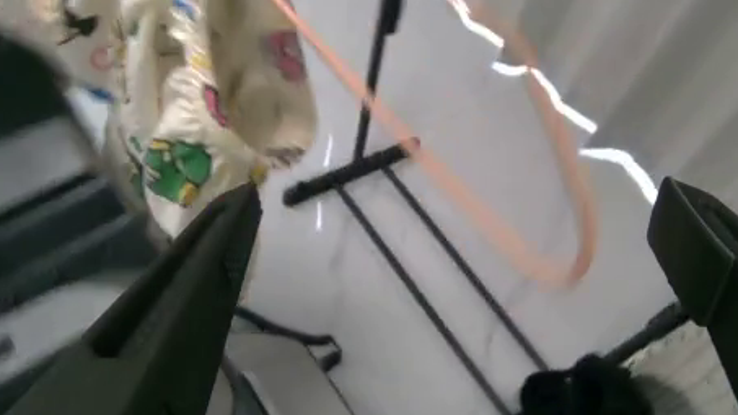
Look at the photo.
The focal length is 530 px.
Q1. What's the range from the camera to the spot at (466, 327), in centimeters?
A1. 116.6 centimeters

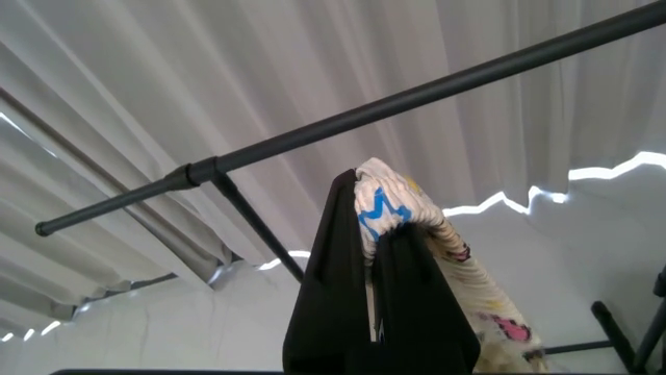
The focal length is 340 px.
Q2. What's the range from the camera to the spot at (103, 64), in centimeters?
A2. 103.8 centimeters

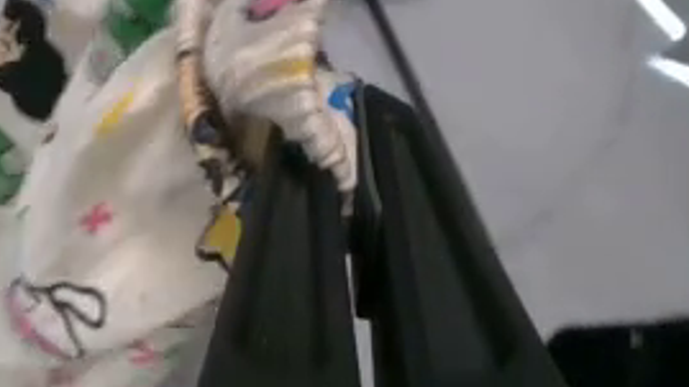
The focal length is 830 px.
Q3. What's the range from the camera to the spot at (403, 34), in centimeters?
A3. 138.2 centimeters

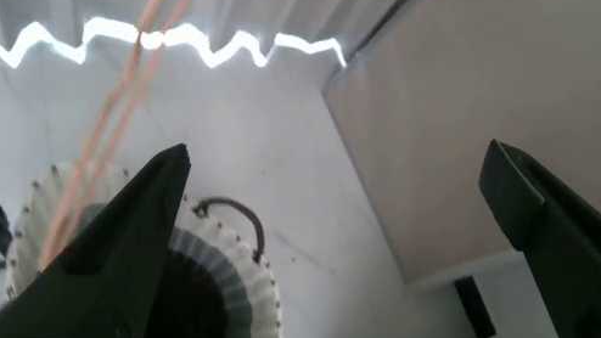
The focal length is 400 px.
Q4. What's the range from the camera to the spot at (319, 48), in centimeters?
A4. 154.8 centimeters

